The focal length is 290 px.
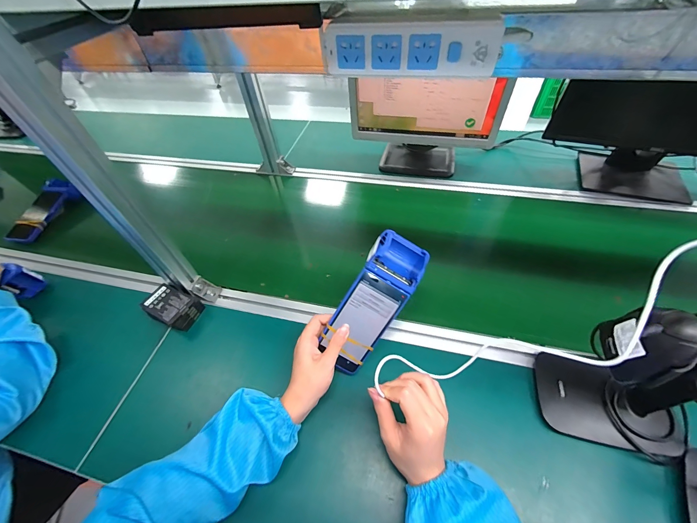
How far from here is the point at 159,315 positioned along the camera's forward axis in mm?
530

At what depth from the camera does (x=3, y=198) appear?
39.37 inches

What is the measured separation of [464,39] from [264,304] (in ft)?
1.75

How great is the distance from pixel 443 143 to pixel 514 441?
690 millimetres

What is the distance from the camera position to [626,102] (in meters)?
0.66

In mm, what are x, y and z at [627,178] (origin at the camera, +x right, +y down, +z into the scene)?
(700, -207, 738)

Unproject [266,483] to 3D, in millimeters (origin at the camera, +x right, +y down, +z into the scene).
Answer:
(-111, 300, 397)

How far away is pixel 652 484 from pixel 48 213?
4.354 feet

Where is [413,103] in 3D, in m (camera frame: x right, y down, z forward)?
(0.161, -0.389, 0.726)

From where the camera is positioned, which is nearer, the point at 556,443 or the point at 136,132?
the point at 556,443

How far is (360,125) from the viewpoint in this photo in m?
0.80

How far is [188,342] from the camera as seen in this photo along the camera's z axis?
55.4 centimetres

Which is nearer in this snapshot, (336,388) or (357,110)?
(336,388)

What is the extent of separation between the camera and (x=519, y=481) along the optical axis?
0.39 m

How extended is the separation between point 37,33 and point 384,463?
2.142 ft

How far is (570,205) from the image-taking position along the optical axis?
32.21 inches

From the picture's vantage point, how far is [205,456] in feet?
1.21

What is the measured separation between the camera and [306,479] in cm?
40.8

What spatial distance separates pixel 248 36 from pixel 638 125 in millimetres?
1529

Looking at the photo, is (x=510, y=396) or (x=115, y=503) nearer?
(x=115, y=503)

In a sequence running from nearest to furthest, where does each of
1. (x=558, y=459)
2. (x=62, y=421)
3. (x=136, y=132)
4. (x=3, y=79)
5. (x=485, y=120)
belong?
(x=3, y=79) → (x=558, y=459) → (x=62, y=421) → (x=485, y=120) → (x=136, y=132)

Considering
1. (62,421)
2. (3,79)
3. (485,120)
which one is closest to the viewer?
(3,79)

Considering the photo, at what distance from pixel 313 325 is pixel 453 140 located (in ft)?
2.06
